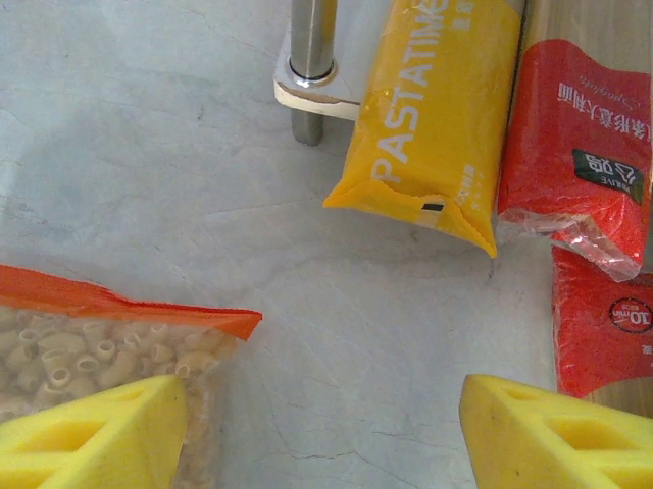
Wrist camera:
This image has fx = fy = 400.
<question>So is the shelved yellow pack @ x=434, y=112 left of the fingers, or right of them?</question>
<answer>Right</answer>
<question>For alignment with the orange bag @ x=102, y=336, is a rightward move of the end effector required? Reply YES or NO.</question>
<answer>NO</answer>
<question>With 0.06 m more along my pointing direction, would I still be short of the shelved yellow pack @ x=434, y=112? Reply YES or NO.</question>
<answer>YES</answer>
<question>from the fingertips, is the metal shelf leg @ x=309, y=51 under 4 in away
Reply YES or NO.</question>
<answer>NO</answer>
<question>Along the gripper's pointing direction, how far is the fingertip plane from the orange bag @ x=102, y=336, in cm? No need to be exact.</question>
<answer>Approximately 9 cm</answer>
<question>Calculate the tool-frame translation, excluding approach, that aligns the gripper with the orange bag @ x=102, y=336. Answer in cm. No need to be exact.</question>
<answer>11 cm left, 6 cm down</answer>
